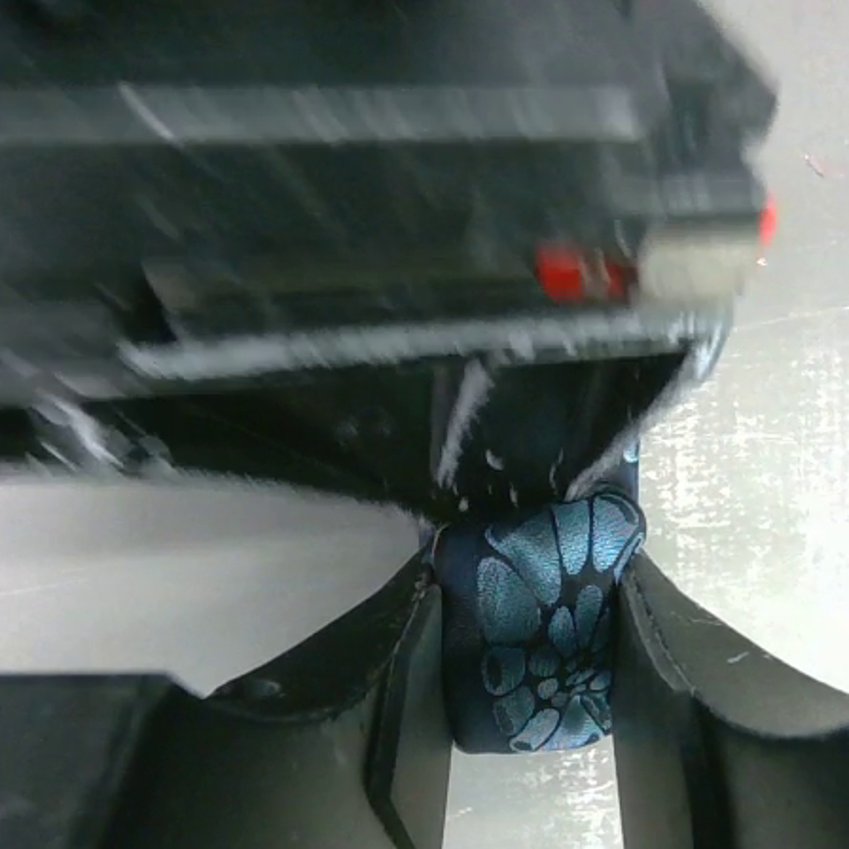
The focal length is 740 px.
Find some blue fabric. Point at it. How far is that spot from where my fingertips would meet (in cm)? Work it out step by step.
Where the fingertips would meet: at (531, 551), depth ≈ 14.9 cm
Blue fabric: at (527, 578), depth ≈ 11.7 cm
Forward = object depth - fingertip depth = 11.7 - 14.9 = -3.2 cm
Right of the fingertips ≈ -0.1 cm
Down from the fingertips ≈ 0.0 cm
Total distance = √(forward² + right² + down²) = √((-3.2)² + (-0.1)² + 0.0²) = 3.2 cm
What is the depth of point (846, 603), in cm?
15.9
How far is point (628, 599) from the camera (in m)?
0.10
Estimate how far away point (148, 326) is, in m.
0.06
